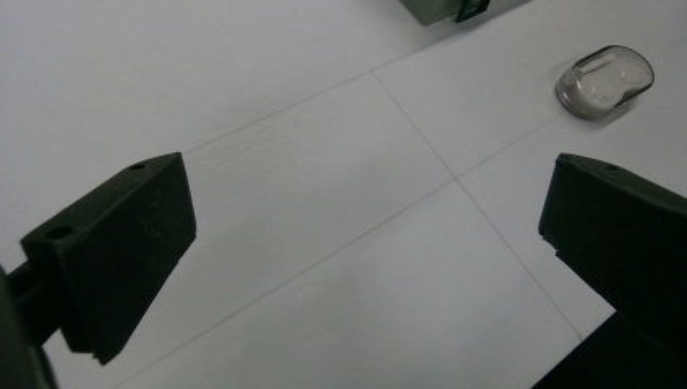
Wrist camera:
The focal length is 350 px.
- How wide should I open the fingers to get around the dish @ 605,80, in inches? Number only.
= 1.6
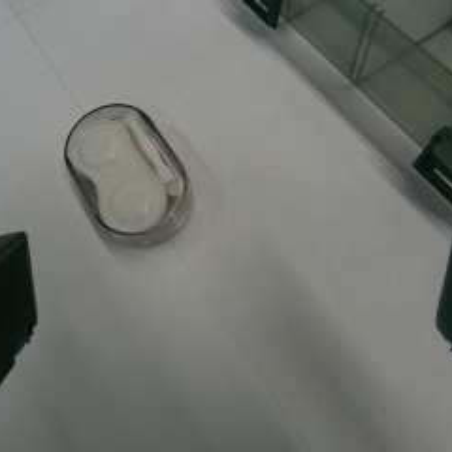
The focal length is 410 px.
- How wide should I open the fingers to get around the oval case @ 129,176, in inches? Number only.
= 1.7
